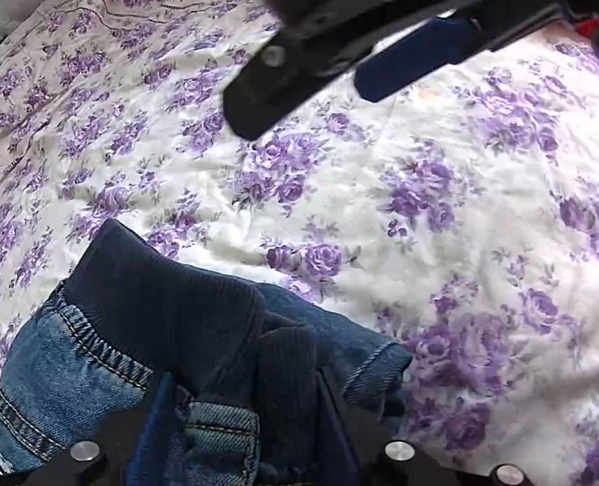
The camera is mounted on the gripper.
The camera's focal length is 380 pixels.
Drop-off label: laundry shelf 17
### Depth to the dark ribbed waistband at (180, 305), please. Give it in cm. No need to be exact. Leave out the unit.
11

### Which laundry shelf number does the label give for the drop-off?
The label gives laundry shelf 17.

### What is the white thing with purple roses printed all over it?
A floral fabric cover

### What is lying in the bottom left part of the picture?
It is a piece of blue denim clothing with a dark ribbed band.

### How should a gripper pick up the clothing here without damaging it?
Pinch a thick fold of the fabric firmly and lift it slowly so it doesn't snag or pull at the stitching.

